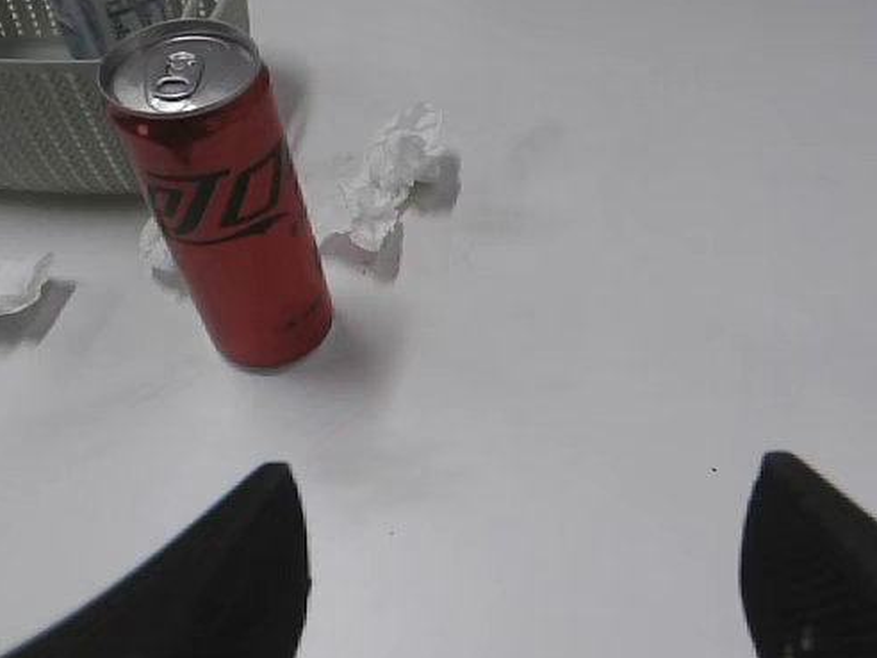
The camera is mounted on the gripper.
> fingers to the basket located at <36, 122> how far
Approx. 37.7 centimetres
